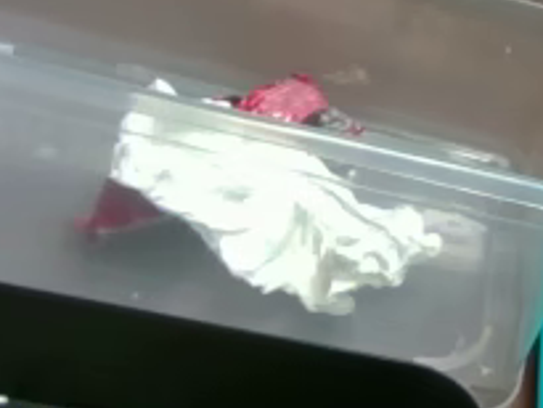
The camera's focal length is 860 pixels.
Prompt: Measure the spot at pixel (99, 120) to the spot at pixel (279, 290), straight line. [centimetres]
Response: ~8 cm.

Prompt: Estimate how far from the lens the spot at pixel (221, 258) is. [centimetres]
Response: ~29 cm.

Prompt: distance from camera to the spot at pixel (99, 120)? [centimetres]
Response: ~26 cm.

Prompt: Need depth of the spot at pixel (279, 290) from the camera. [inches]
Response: ~12 in.

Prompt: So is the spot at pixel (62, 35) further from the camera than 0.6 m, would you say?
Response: Nope.

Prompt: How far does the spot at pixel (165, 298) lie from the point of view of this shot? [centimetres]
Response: ~31 cm.

